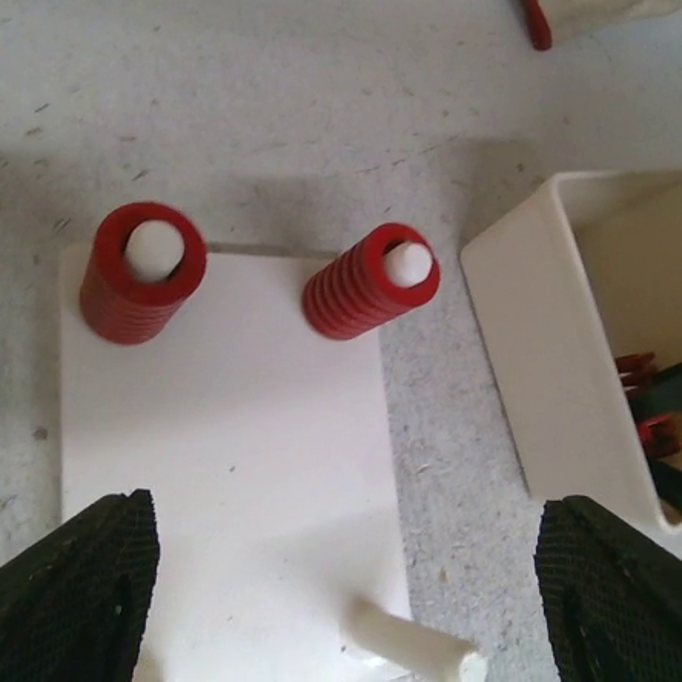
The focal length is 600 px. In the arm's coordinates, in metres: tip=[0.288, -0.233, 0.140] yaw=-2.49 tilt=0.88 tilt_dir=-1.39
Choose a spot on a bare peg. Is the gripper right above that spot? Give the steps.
Bare peg: pixel (415, 648)
Going straight down, the gripper lands at: (182, 523)
Offset right in the image ≈ 0.062 m
Offset up in the image ≈ -0.036 m
Image right, in the arm's axes = (cos(yaw), sin(yaw)) = (cos(-2.49), sin(-2.49)) = (-0.795, -0.606)
Image up, in the arm's axes = (-sin(yaw), cos(yaw)) = (0.606, -0.795)
Move = offset right × image right + offset up × image up = 0.062 × (-0.795, -0.606) + (-0.036) × (0.606, -0.795) = (-0.071, -0.009) m
New position = tip + move = (0.288, -0.233) + (-0.071, -0.009) = (0.217, -0.242) m
Length of the move = √((-0.071)² + (-0.009)²) = 0.072 m
Lined up (within 0.02 m)? 0.072 ≥ 0.02, so no
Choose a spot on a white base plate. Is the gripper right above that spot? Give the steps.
White base plate: pixel (226, 452)
Going straight down, the gripper lands at: (182, 523)
Offset right in the image ≈ 0.013 m
Offset up in the image ≈ 0.024 m
Image right, in the arm's axes = (cos(yaw), sin(yaw)) = (cos(-2.49), sin(-2.49)) = (-0.795, -0.606)
Image up, in the arm's axes = (-sin(yaw), cos(yaw)) = (0.606, -0.795)
Move = offset right × image right + offset up × image up = 0.013 × (-0.795, -0.606) + 0.024 × (0.606, -0.795) = (0.004, -0.027) m
New position = tip + move = (0.288, -0.233) + (0.004, -0.027) = (0.292, -0.260) m
Length of the move = √(0.004² + (-0.027)²) = 0.027 m
Lined up (within 0.02 m)? 0.027 ≥ 0.02, so no
